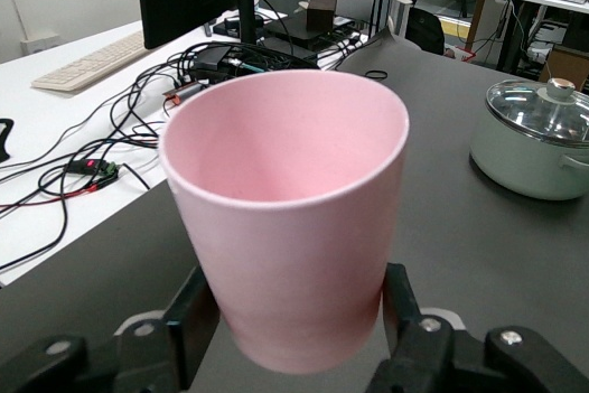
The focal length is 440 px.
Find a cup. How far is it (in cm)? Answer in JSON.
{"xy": [283, 160], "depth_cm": 16.6}
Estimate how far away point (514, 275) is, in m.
0.64
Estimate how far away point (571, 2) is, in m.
1.96
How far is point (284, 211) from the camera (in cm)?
9.5
